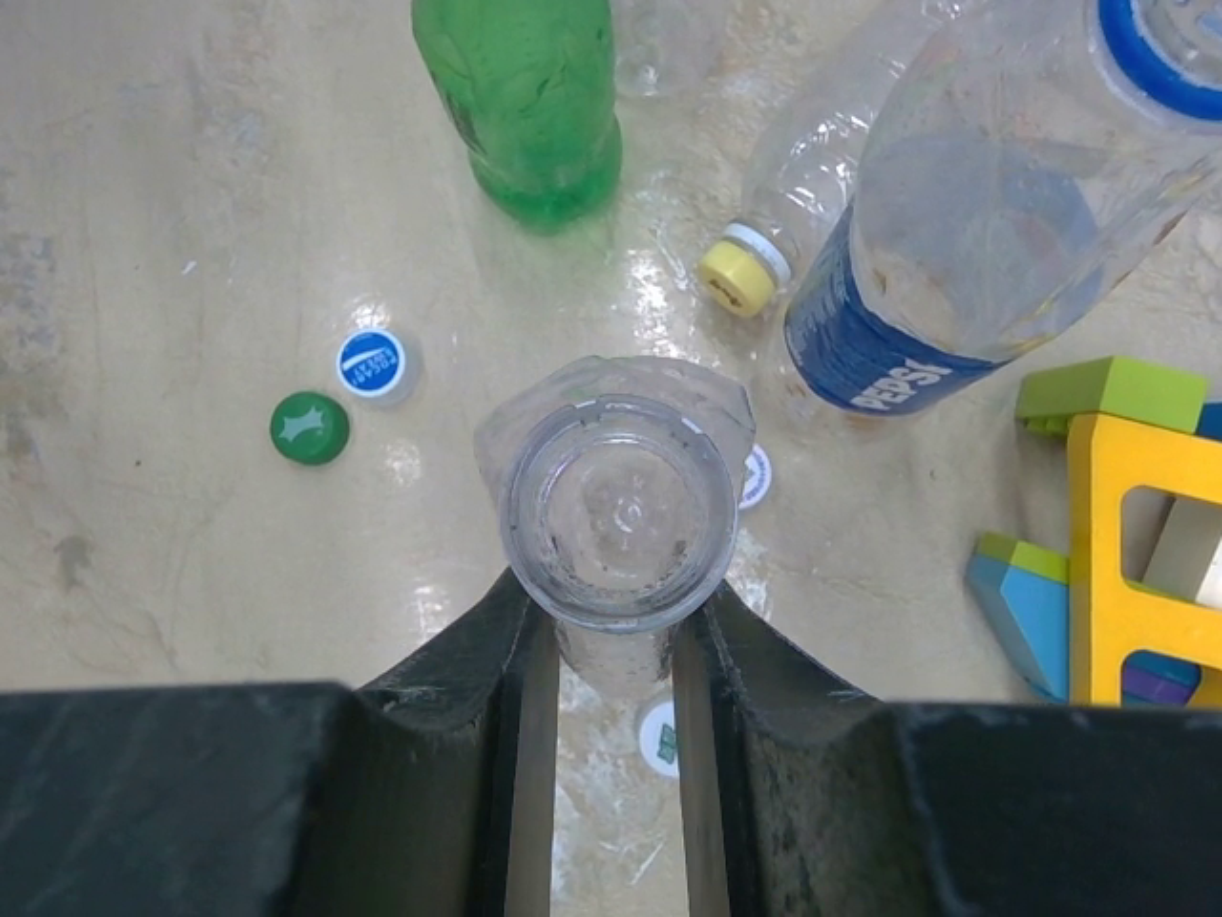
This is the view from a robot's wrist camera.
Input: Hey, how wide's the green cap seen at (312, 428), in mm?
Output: I'd estimate 31 mm.
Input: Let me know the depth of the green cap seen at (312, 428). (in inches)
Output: Maybe 11.9 in.
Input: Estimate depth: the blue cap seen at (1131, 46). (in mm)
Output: That's 98 mm.
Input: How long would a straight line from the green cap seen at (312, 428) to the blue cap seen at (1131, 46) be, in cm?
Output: It's about 28.5 cm.
